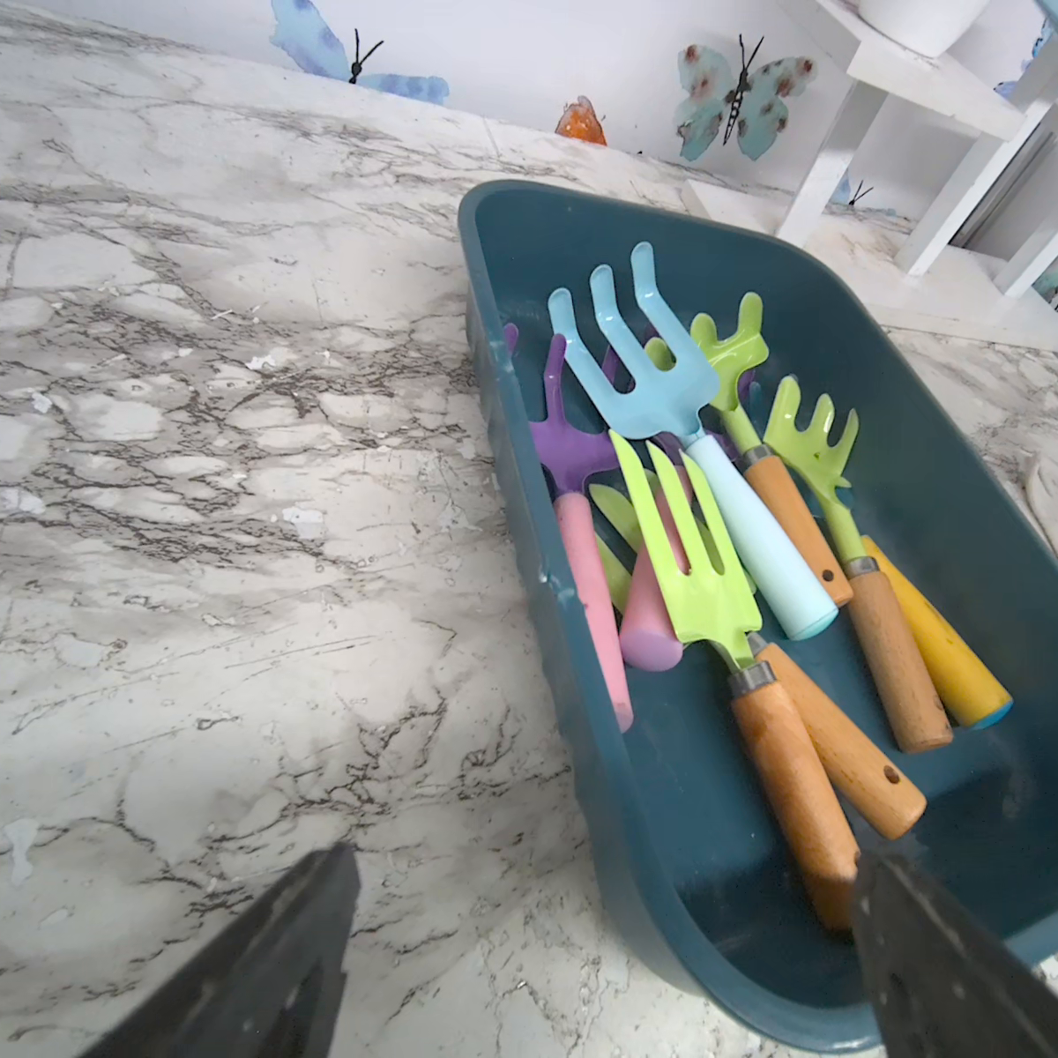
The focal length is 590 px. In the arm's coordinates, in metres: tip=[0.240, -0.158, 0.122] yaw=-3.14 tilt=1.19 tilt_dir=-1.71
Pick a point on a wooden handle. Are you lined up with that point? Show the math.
Wooden handle: pixel (884, 795)
Where the gripper would land if it went straight down: (481, 965)
Error right in the image ≈ 0.131 m
Error up in the image ≈ 0.047 m
Image right, in the arm's axes = (cos(yaw), sin(yaw)) = (cos(-3.14), sin(-3.14)) = (-1.000, -0.002)
Image up, in the arm's axes = (-sin(yaw), cos(yaw)) = (0.002, -1.000)
Move = error right × image right + error up × image up = 0.131 × (-1.000, -0.002) + 0.047 × (0.002, -1.000) = (-0.131, -0.047) m
Target = tip + move = (0.240, -0.158) + (-0.131, -0.047) = (0.109, -0.205) m
Length of the move = √((-0.131)² + (-0.047)²) = 0.139 m
Lined up (within 0.02 m)? 0.139 ≥ 0.02, so no
